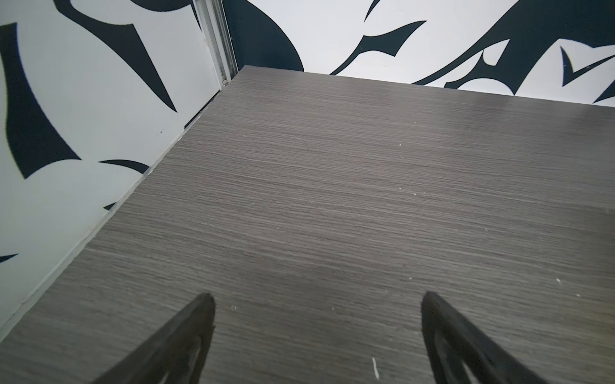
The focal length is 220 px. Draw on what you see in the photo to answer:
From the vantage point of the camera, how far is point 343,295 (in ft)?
0.52

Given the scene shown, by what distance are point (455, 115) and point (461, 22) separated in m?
0.14

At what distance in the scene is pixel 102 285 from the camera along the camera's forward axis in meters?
0.16

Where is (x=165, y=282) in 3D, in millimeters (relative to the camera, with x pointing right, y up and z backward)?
(-112, -68, -166)

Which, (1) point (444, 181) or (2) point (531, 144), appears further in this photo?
(2) point (531, 144)

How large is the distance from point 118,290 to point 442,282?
0.812 feet

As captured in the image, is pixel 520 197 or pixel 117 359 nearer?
pixel 117 359

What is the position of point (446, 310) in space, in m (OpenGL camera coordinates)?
(0.050, -0.043, -0.079)

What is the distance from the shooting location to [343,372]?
5.20 inches

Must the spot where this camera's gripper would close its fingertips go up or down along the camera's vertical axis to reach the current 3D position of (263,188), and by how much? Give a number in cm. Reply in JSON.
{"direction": "up", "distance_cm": 5.0}

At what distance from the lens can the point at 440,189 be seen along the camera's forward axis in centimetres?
22.9

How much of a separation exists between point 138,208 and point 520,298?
33.4 cm

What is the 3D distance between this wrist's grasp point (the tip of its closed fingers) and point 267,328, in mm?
70

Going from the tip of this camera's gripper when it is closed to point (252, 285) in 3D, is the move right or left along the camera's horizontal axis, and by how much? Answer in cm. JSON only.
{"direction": "left", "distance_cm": 4.3}

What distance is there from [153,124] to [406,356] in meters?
0.38

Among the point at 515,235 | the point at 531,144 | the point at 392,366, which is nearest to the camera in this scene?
the point at 392,366

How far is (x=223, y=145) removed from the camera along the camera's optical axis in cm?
27.3

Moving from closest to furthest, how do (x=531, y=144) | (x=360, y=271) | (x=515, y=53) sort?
(x=360, y=271) < (x=531, y=144) < (x=515, y=53)

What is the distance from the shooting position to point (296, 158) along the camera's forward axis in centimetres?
25.7

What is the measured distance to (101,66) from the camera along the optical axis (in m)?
0.23

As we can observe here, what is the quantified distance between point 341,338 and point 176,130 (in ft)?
1.16

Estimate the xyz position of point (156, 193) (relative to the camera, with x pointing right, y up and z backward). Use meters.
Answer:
(-0.158, -0.006, -0.221)

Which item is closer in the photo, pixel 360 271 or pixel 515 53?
pixel 360 271

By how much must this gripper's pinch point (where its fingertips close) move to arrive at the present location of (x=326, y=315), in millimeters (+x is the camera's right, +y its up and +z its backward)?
(13, -33, -57)

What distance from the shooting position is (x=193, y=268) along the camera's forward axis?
0.17m

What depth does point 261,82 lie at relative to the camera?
1.245 ft

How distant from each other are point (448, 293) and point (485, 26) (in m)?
0.40
